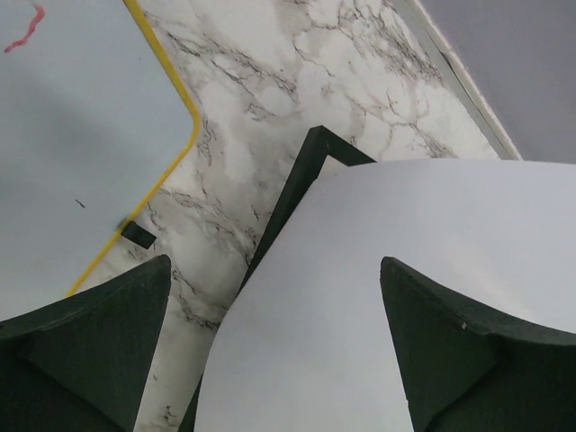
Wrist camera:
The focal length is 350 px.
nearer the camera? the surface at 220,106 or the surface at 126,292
the surface at 126,292
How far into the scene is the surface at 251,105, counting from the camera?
0.336 m
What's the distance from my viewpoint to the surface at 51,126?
0.176 m
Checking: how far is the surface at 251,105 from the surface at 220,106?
0.030 m
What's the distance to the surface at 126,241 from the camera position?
0.298 m
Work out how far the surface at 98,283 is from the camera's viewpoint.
0.292 m
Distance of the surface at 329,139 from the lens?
0.351 m
